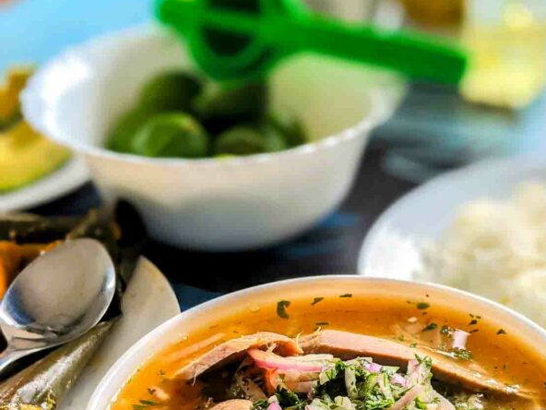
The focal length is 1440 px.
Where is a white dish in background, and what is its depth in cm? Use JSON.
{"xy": [211, 182], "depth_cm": 62.0}
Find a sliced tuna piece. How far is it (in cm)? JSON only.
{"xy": [402, 357], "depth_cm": 47.2}
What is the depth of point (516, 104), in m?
0.813
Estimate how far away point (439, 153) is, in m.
0.762
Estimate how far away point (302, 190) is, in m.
0.642
